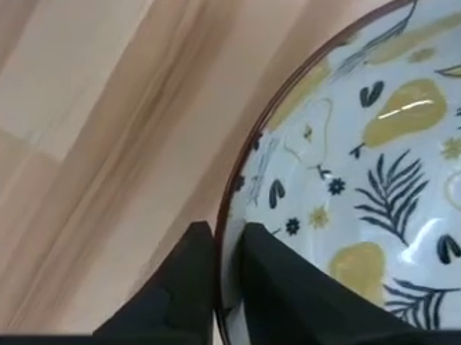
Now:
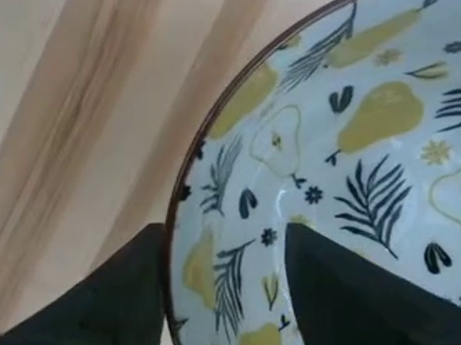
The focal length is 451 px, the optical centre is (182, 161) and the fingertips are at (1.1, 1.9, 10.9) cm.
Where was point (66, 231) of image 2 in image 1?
[140, 208]
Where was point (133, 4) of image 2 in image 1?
out of view
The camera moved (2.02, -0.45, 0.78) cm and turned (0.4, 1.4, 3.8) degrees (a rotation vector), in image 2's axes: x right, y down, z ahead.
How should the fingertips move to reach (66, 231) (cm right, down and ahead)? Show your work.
Same point in image 1: (140, 208)
Lens distortion: small
Without the rotation = (140, 208) rotated by (-0.4, -1.4, -3.8) degrees = (132, 214)
Shift in x = 132 - 66 = 66 px
Pixels from centre = 132 - 182 = -50 px
Depth = (focal length * move right - pixels from centre * move ahead) / shift = (451 * 2.02 - (-50) * 0.78) / 66 = (911.02 - (-39)) / 66 = 950.02 / 66 = 14.4 cm
Right of the camera = (x - centre x) * depth / focal length = (66 - 182) * 14.4 / 451 = -3.7 cm
Down from the camera = (y - centre y) * depth / focal length = (231 - 161) * 14.4 / 451 = 2.2 cm
Offset = (right, down, depth) - fingertips = (-3.7, 2.2, 14.4) - (1.1, 1.9, 10.9) = (-4.8, 0.3, 3.5) cm
Between the fingers? no
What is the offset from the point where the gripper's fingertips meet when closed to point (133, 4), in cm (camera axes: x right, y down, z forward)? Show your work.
Same point in image 1: out of view, so can't triangulate
Depth by eye ~ 13.5 cm
Right of the camera = (x - centre x) * depth / focal length = (133 - 182) * 13.5 / 451 = -1.5 cm
Down from the camera = (y - centre y) * depth / focal length = (4 - 161) * 13.5 / 451 = -4.7 cm
Offset = (right, down, depth) - fingertips = (-1.5, -4.7, 13.5) - (1.1, 1.9, 10.9) = (-2.6, -6.6, 2.6) cm
Between the fingers? no
